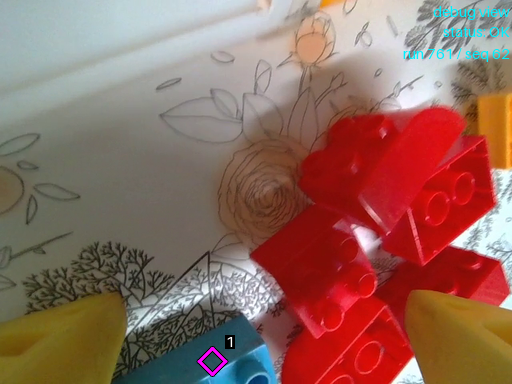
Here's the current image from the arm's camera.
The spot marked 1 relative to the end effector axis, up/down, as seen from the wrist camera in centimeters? 1.4 cm down
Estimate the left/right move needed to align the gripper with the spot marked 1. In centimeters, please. 1.6 cm to the left
